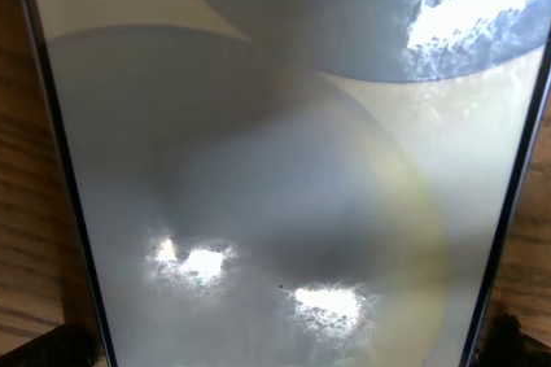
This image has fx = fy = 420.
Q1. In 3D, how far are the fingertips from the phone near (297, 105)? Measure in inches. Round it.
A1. about 2 inches

